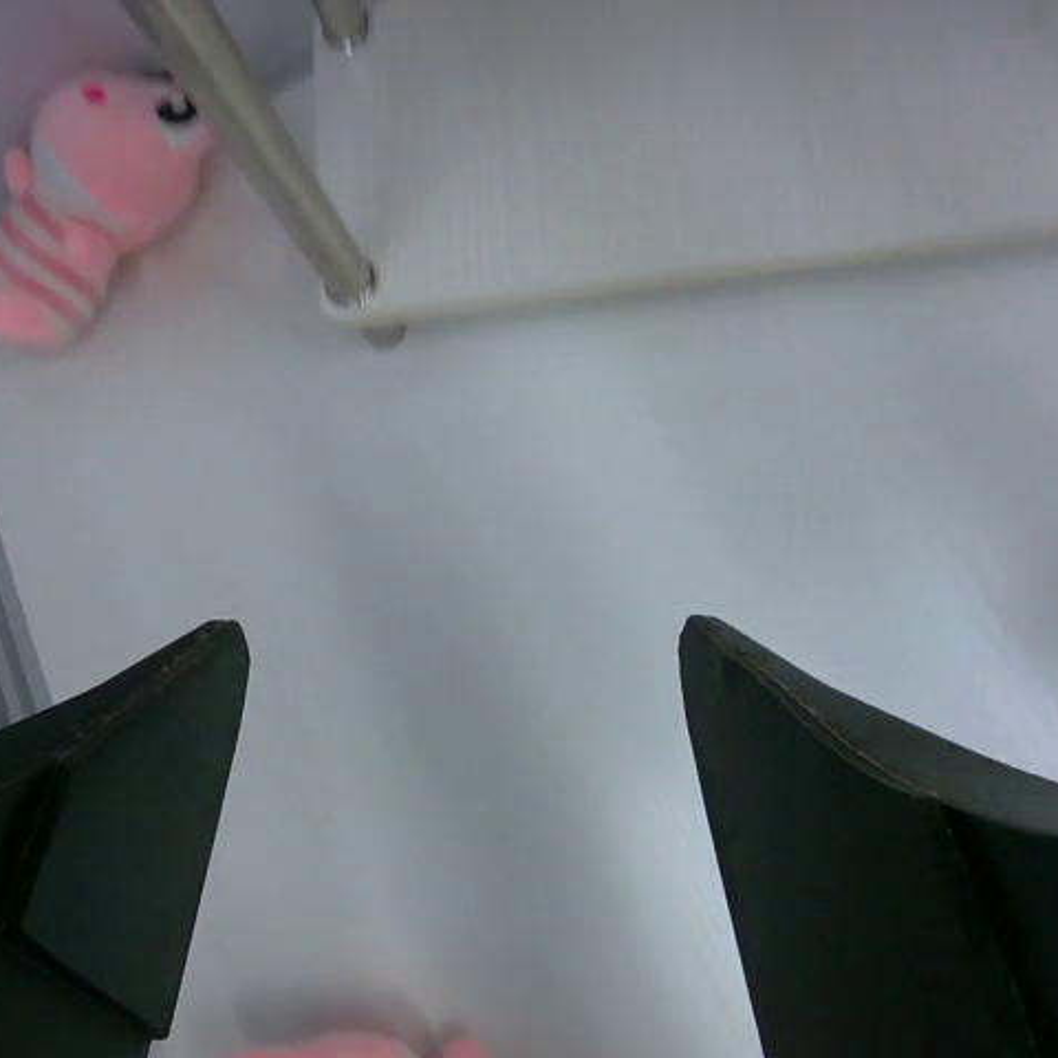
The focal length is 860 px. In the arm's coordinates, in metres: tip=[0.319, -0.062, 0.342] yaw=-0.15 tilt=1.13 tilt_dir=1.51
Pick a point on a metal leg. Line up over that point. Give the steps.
Metal leg: at (278, 175)
Where the gripper would land: (586, 713)
Gap right in the picture: about -0.105 m
Gap up in the picture: about 0.211 m
Picture right, in the arm's axes = (cos(yaw), sin(yaw)) = (cos(-0.15), sin(-0.15)) = (0.989, -0.149)
Picture up, in the arm's axes = (-sin(yaw), cos(yaw)) = (0.149, 0.989)
Move = gap right * picture right + gap up * picture up = -0.105 * (0.989, -0.149) + 0.211 * (0.149, 0.989) = (-0.072, 0.224) m
Goal = tip + move = (0.319, -0.062) + (-0.072, 0.224) = (0.247, 0.162) m
Distance to move = sqrt((-0.072)^2 + 0.224^2) = 0.235 m
Lined up already (within 0.02 m)? 0.235 >= 0.02, so no
